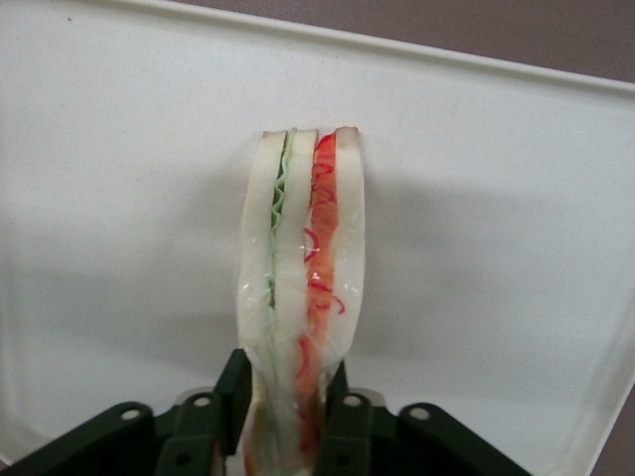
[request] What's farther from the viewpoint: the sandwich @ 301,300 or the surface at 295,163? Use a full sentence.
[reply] When the sandwich @ 301,300 and the surface at 295,163 are compared by camera distance, the farther is the surface at 295,163.
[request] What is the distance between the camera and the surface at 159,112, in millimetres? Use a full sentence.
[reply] The camera sees the surface at 159,112 at a depth of 185 mm.
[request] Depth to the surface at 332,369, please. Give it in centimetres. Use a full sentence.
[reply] In camera coordinates, the surface at 332,369 has a depth of 13.6 cm.
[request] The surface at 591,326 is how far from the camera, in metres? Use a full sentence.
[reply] The surface at 591,326 appears at a camera distance of 0.229 m.
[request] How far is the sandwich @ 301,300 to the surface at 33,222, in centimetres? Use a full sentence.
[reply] The segment joining the sandwich @ 301,300 and the surface at 33,222 has a length of 15.5 cm.
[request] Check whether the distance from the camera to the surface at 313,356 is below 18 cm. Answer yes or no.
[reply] yes
